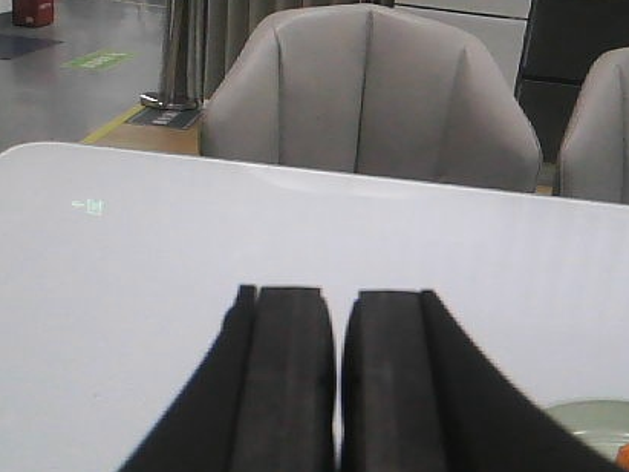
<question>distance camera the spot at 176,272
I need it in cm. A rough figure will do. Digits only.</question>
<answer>61</answer>
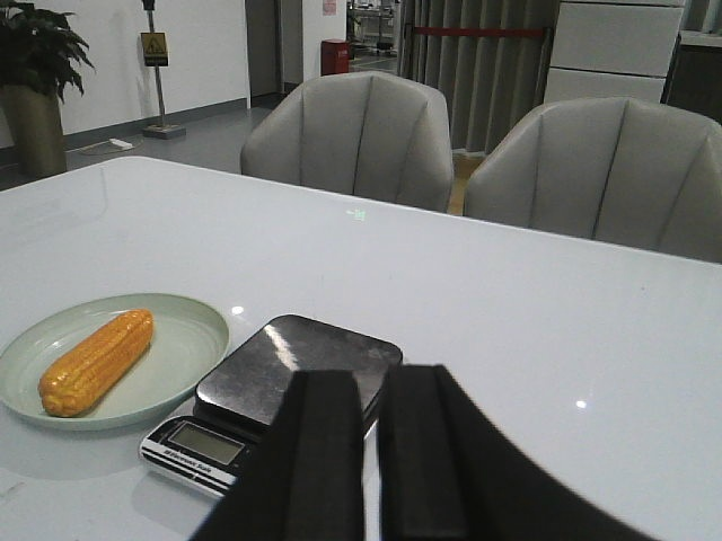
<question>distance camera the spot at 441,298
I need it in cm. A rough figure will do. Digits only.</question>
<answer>66</answer>
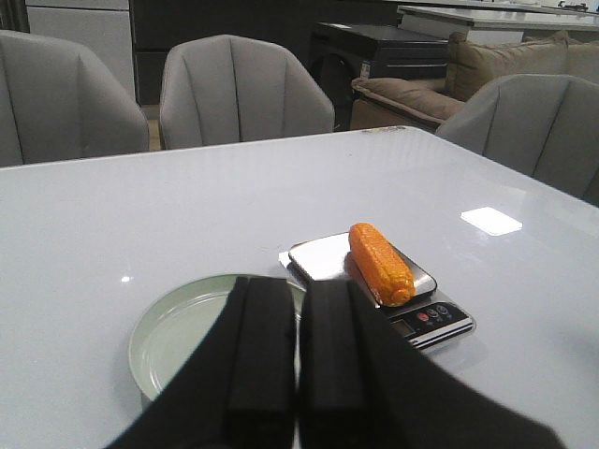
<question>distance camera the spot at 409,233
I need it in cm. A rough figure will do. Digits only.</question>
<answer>70</answer>
